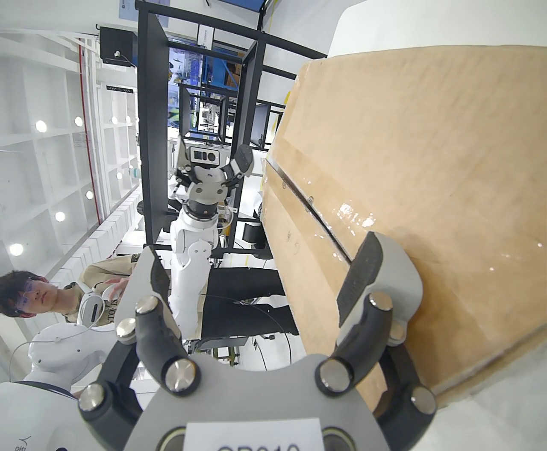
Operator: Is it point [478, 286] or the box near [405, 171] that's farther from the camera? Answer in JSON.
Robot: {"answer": "box near [405, 171]"}
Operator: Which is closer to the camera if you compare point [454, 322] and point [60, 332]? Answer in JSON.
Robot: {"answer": "point [454, 322]"}
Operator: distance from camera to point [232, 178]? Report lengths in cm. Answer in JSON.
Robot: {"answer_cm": 38.1}
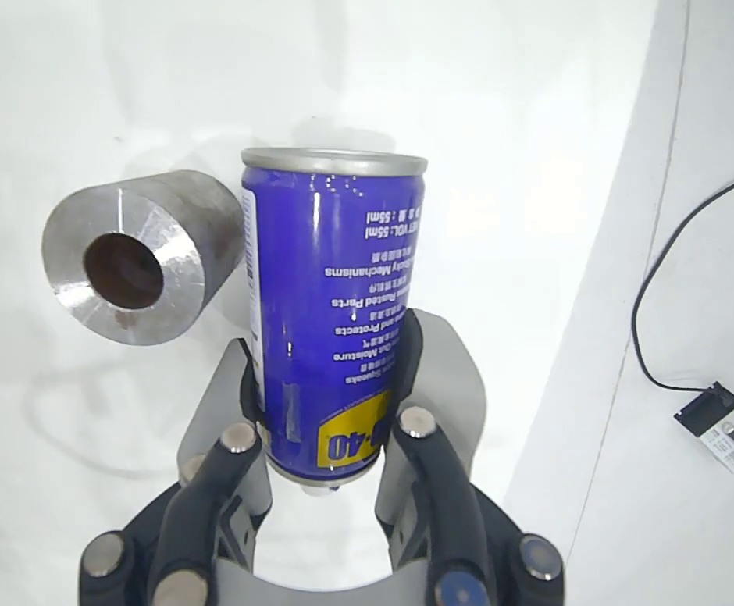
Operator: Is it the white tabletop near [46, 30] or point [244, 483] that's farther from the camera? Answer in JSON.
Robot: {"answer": "white tabletop near [46, 30]"}
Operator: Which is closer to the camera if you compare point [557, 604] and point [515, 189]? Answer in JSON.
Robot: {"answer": "point [557, 604]"}
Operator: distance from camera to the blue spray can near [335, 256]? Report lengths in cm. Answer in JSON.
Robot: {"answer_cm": 8.4}
